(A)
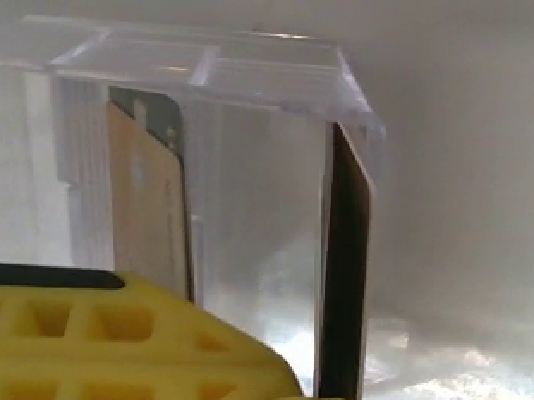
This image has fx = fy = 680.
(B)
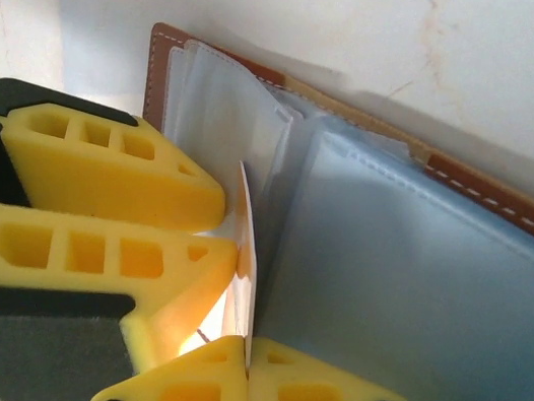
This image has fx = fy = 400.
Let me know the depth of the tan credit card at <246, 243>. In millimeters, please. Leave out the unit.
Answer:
94
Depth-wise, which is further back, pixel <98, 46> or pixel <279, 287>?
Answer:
pixel <98, 46>
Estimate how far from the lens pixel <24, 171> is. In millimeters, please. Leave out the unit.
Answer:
100
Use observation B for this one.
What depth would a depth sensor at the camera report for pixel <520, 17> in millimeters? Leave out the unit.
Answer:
64
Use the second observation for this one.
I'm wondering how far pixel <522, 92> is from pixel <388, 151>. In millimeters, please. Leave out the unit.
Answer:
23
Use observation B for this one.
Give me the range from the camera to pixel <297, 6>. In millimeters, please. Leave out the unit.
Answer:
96
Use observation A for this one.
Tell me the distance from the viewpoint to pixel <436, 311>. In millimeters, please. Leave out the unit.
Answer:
165
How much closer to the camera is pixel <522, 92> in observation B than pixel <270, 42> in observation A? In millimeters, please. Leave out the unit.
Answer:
108
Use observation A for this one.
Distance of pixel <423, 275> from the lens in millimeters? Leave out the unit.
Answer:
165
